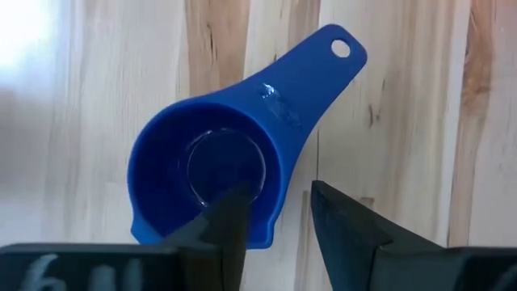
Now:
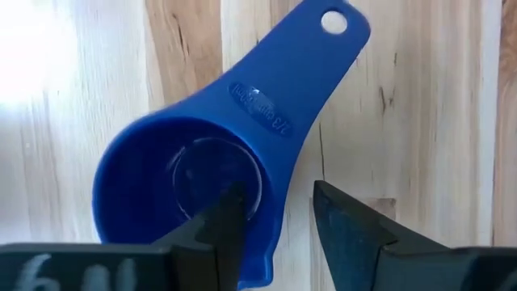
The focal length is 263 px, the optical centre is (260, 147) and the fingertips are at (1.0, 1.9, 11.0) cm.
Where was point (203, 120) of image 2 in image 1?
[231, 109]
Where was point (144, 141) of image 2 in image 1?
[178, 122]
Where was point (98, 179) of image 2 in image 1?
[134, 151]
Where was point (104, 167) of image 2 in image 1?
[140, 142]
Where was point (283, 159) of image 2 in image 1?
[292, 147]
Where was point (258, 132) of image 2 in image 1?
[275, 122]
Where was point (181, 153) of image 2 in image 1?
[200, 139]
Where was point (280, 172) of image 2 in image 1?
[289, 158]
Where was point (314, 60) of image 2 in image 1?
[323, 74]
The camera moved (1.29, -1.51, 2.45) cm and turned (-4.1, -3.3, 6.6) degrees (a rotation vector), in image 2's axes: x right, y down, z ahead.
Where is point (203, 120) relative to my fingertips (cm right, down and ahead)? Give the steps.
Match in image 1: (231, 109)
Lens distortion: small
Corrected for the turn = (231, 109) rotated by (4.1, 3.3, -6.6) degrees = (241, 93)
Shift in x = 241 - 203 = 38 px
Pixels from centre = 241 - 260 = -19 px
Depth = (focal length × move right - pixels from centre × move ahead) / shift = (263 × 1.29 - (-19) × 2.45) / 38 = (339.27 - (-46.55)) / 38 = 385.82 / 38 = 10.2 cm
Right of the camera = (x - centre x) × depth / focal length = (203 - 260) × 10.2 / 263 = -2.2 cm
Down from the camera = (y - centre y) × depth / focal length = (120 - 147) × 10.2 / 263 = -1.0 cm
Offset = (right, down, depth) - fingertips = (-2.2, -1.0, 10.2) - (1.0, 1.9, 11.0) = (-3.2, -2.9, -0.8) cm
Is that point where the fingertips would close? no
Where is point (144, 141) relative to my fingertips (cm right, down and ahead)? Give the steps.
Match in image 1: (178, 122)
Lens distortion: small
Corrected for the turn = (178, 122) rotated by (4.1, 3.3, -6.6) degrees = (190, 112)
Shift in x = 190 - 144 = 46 px
Pixels from centre = 190 - 260 = -70 px
Depth = (focal length × move right - pixels from centre × move ahead) / shift = (263 × 1.29 - (-70) × 2.45) / 46 = (339.27 - (-171.5)) / 46 = 510.77 / 46 = 11.1 cm
Right of the camera = (x - centre x) × depth / focal length = (144 - 260) × 11.1 / 263 = -4.9 cm
Down from the camera = (y - centre y) × depth / focal length = (141 - 147) × 11.1 / 263 = -0.3 cm
Offset = (right, down, depth) - fingertips = (-4.9, -0.3, 11.1) - (1.0, 1.9, 11.0) = (-5.9, -2.2, 0.1) cm
Is that point where the fingertips would close? no
